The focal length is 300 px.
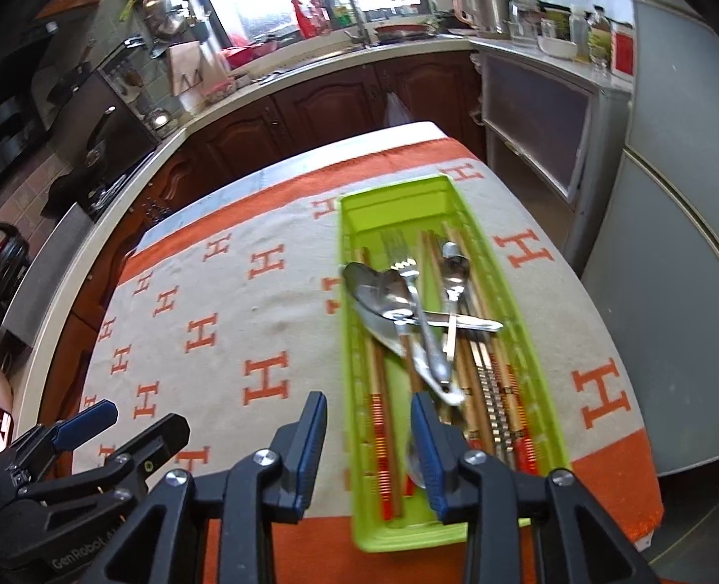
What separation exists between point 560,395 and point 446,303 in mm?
115

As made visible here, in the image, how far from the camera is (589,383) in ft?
0.55

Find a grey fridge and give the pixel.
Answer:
(688, 229)

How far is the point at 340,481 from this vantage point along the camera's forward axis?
0.583 ft

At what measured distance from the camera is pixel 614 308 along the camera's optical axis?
51.6 cm

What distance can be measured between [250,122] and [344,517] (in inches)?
45.53

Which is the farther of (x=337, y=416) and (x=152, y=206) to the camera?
(x=152, y=206)

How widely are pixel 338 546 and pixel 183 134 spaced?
121.1 cm

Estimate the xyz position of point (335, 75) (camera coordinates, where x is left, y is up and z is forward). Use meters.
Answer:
(0.086, 0.750, 0.839)

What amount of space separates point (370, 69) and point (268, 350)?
1008 mm

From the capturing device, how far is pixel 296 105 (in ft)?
2.97

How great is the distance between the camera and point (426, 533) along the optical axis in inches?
4.88

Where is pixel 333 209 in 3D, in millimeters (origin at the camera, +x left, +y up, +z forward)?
(33, 104, 370)

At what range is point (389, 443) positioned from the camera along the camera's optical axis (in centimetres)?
18.1

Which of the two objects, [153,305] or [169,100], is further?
[169,100]

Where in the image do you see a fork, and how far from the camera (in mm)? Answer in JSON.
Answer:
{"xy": [398, 251], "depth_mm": 285}

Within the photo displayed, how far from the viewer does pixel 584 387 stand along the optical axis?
166 millimetres

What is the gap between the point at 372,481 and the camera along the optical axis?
6.16 inches

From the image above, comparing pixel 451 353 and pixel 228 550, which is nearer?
pixel 228 550
